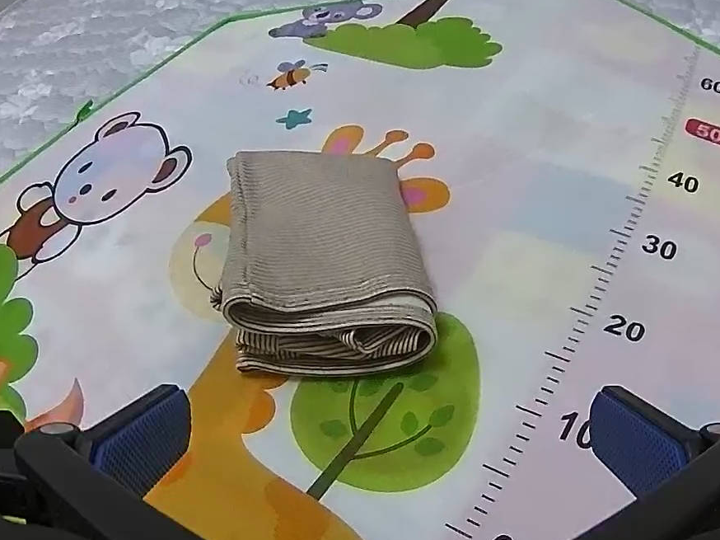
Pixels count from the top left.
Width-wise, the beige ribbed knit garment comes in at 150 mm.
